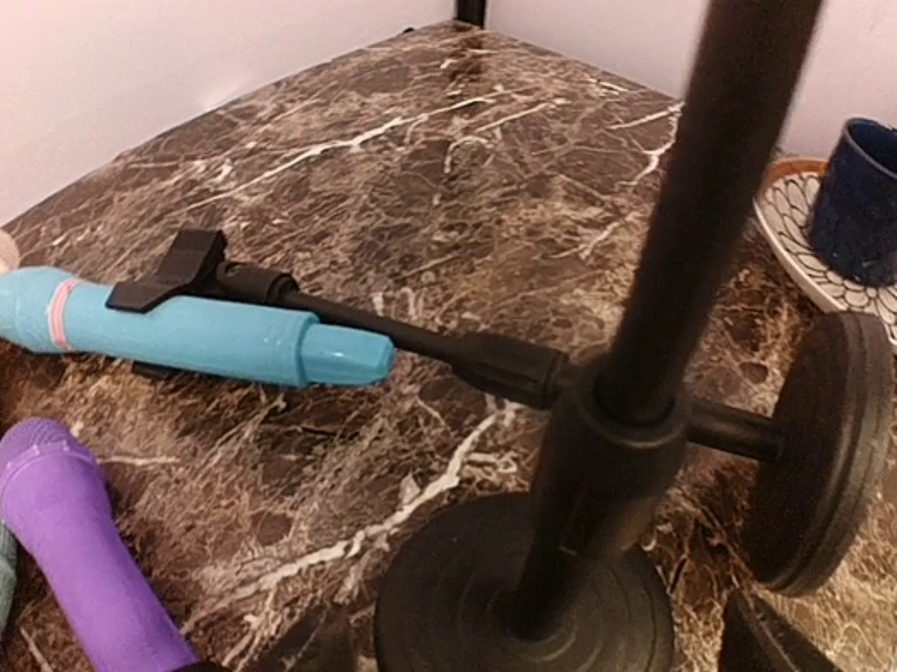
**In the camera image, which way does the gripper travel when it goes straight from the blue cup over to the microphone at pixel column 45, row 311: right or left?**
Left

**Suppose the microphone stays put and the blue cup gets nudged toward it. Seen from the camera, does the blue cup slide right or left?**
Left

